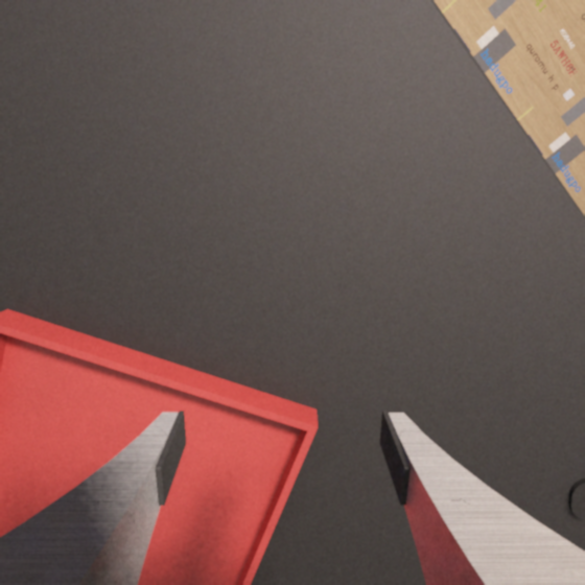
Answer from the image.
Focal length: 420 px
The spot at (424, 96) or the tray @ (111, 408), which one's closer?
the spot at (424, 96)
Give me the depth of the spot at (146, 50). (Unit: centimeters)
18.7 cm
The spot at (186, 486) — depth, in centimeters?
24.6 cm
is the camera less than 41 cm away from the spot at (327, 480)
yes
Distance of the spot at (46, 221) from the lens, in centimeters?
20.8 cm
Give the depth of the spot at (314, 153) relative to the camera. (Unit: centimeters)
19.8 cm
